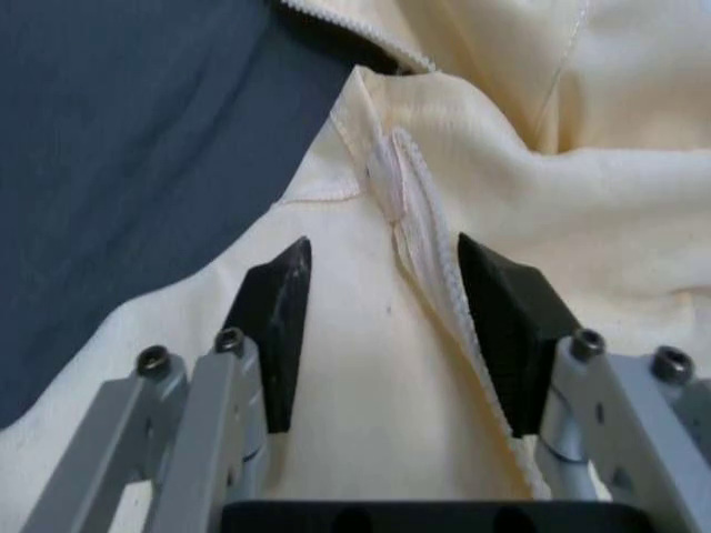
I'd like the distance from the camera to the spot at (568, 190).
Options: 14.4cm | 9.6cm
14.4cm
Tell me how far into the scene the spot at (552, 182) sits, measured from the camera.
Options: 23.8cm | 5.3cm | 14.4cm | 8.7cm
14.4cm
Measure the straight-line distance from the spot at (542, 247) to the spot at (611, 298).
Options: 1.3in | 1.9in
1.3in
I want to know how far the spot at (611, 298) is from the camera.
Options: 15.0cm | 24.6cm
15.0cm
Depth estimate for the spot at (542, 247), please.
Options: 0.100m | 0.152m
0.152m
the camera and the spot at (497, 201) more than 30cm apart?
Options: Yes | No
No
